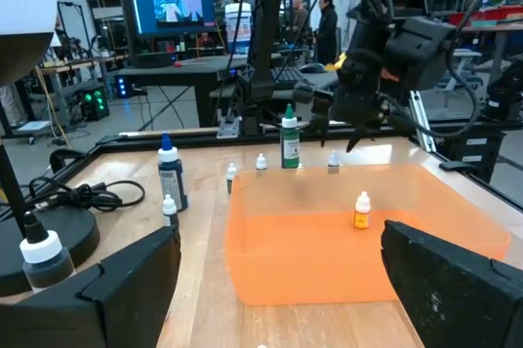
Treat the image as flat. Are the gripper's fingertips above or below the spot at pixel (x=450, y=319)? above
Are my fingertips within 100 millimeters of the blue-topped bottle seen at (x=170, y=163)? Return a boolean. false
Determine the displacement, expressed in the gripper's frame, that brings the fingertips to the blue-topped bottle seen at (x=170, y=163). left by 123 millimeters, down by 81 millimeters, forward by 329 millimeters
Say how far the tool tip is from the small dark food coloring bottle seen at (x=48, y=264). 222 millimeters
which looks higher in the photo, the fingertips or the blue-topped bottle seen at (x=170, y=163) the blue-topped bottle seen at (x=170, y=163)
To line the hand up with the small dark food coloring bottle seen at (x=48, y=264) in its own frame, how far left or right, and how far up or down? left by 168 millimeters, down by 94 millimeters
